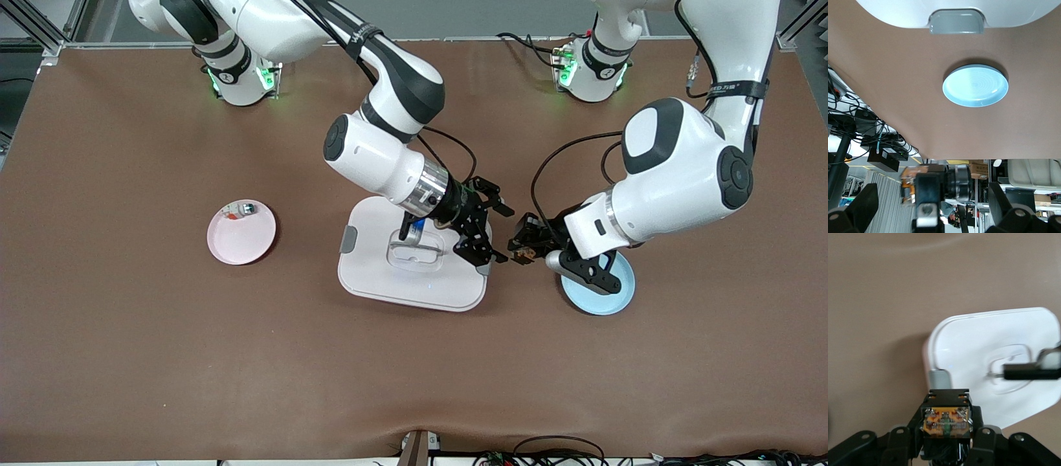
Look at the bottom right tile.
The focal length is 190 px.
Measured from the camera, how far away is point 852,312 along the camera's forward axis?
0.412 meters

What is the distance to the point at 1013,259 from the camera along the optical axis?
0.560 metres

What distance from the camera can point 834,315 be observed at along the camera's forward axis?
1.314 feet

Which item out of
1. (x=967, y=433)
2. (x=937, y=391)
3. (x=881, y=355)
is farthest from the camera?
(x=881, y=355)

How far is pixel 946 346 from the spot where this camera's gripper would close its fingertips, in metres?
0.173

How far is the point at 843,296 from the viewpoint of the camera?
0.406 meters

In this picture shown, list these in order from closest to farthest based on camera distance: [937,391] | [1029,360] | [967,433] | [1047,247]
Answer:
[967,433]
[937,391]
[1029,360]
[1047,247]

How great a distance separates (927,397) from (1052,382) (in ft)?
1.271

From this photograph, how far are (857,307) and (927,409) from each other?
1.166 feet

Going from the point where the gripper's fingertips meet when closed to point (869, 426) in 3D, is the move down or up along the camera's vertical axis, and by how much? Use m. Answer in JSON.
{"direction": "down", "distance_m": 0.106}

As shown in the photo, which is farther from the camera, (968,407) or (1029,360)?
(1029,360)

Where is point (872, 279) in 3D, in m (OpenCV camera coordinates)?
(-0.156, -0.154, 0.424)

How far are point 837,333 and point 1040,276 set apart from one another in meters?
0.613

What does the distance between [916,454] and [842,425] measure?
0.355 m

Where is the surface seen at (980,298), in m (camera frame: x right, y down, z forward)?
(0.102, -0.143, 0.521)

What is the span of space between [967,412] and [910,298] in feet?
1.238

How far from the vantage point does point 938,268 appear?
0.476 metres

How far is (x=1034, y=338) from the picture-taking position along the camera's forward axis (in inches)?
15.76

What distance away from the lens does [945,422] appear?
127 millimetres

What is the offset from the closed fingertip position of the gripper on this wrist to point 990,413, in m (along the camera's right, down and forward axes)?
(0.086, 0.061, 0.196)

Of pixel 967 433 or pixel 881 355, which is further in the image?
pixel 881 355

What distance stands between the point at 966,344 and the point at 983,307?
0.743 ft

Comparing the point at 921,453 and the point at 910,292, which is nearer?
the point at 921,453

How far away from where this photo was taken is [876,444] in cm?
11.1

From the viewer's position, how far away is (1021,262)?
57.3cm

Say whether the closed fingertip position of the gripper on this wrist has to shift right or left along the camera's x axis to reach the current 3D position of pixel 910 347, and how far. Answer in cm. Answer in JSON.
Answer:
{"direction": "left", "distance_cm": 8.4}

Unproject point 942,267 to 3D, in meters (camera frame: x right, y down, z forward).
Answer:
(-0.005, -0.207, 0.479)
